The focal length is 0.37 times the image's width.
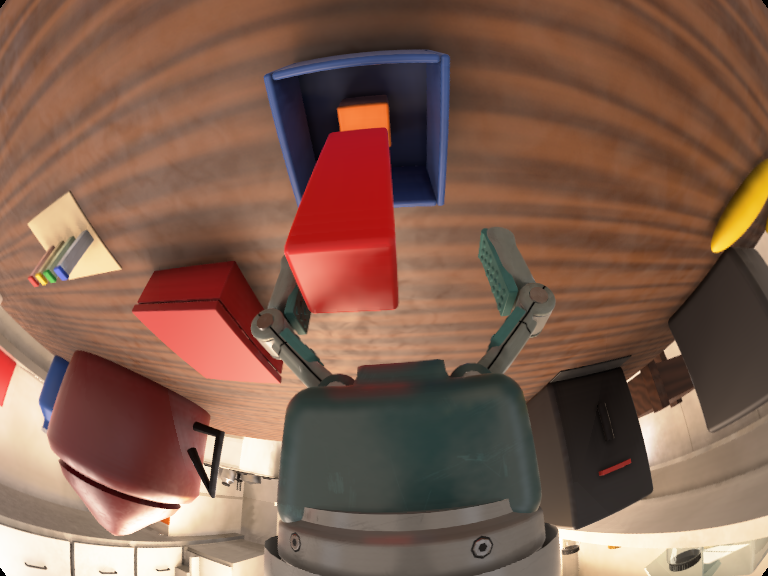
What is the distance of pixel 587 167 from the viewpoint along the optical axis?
20.6 cm

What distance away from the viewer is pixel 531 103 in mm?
169

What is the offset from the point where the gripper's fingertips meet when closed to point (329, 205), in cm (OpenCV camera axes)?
(-2.1, -0.7, -4.2)

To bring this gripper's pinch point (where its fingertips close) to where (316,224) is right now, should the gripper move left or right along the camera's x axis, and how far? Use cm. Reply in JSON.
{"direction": "left", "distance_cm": 2.3}

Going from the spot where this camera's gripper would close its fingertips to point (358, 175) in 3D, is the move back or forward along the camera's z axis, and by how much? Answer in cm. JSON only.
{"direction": "back", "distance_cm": 3.2}

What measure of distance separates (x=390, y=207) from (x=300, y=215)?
0.025 m

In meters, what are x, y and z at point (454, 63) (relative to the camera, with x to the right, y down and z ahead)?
(0.049, -0.156, 0.152)

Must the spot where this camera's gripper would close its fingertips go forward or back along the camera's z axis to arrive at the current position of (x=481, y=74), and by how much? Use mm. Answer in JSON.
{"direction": "forward", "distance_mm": 38}

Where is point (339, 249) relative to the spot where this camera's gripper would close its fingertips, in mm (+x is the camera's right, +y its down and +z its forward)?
(-16, 7, -52)

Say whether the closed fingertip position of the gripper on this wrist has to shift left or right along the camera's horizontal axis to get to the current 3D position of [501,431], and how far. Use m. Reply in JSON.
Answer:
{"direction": "right", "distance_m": 0.018}

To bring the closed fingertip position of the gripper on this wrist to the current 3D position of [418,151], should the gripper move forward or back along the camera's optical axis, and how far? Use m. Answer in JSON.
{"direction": "forward", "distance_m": 0.082}

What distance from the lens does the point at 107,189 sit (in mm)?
199

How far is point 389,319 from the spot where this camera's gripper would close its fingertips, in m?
0.274

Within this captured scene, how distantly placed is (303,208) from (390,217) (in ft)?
0.084

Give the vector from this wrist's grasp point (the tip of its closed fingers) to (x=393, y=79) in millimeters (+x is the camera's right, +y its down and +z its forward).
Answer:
(1, -124, 39)

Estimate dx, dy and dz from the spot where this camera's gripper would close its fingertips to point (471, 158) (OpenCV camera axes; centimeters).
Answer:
(6.7, -9.0, 9.3)

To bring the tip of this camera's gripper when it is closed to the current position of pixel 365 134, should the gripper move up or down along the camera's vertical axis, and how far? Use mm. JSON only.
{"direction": "up", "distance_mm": 51}

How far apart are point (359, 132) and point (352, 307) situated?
0.083 metres

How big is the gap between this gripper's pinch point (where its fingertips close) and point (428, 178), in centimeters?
10.2

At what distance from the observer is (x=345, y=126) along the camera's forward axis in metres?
0.160
